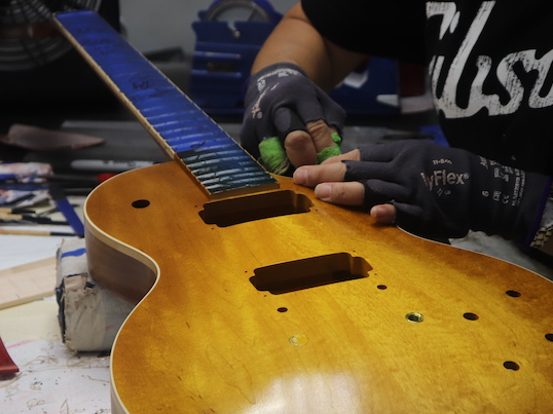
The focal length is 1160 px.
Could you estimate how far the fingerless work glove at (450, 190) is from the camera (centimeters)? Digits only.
86.4

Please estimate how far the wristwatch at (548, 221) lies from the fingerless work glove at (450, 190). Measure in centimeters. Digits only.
7.6

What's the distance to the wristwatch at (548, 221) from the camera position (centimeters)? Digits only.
86.2

